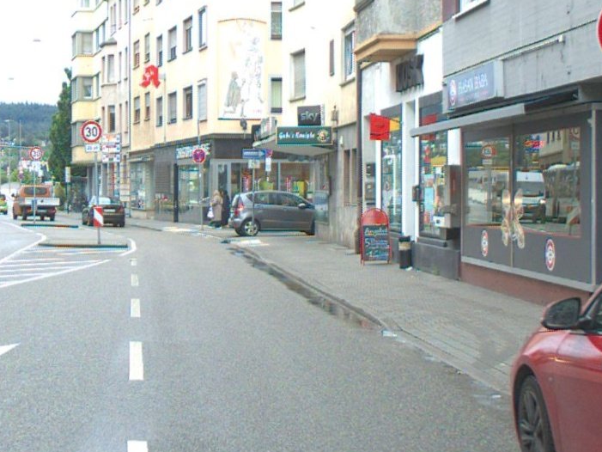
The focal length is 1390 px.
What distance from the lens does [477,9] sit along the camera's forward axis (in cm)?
2152

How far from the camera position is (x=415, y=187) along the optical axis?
2886cm

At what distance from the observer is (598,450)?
687 centimetres

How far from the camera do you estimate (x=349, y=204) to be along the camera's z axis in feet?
123

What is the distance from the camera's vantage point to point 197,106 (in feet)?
208

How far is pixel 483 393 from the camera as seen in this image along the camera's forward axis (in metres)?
11.5

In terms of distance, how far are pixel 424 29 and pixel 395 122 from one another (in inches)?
144

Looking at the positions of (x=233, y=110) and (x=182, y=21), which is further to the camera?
(x=182, y=21)

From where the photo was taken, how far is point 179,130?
224 ft

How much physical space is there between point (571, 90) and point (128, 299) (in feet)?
22.9

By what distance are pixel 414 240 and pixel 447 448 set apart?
1897 centimetres

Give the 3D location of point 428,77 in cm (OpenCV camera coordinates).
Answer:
(239, -270, 2684)

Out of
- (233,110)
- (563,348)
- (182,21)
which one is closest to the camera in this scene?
(563,348)

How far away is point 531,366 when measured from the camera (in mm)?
7883

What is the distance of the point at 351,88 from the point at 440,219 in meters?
12.3

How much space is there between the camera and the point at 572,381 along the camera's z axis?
7.08 metres

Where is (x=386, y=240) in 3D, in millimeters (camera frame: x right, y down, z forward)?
(1736, 273, 29057)

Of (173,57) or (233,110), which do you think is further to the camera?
(173,57)

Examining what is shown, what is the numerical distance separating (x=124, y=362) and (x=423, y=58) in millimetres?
15496

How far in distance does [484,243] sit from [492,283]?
641mm

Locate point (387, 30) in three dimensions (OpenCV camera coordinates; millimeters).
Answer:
(1682, -3651, 27473)

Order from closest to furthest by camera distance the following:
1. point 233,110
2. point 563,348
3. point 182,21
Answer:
point 563,348, point 233,110, point 182,21

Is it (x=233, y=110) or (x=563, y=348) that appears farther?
(x=233, y=110)
